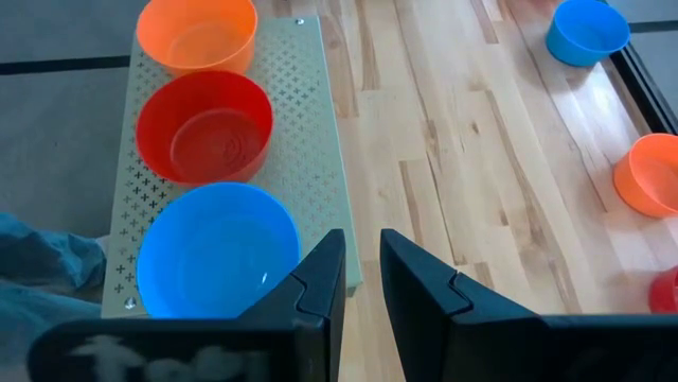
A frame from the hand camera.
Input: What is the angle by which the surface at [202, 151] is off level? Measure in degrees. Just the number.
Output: 1
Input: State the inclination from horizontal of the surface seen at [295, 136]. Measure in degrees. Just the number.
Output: 1
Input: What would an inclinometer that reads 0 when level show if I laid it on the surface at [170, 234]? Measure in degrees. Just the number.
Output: 67
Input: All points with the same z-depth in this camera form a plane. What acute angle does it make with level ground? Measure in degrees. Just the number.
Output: 23
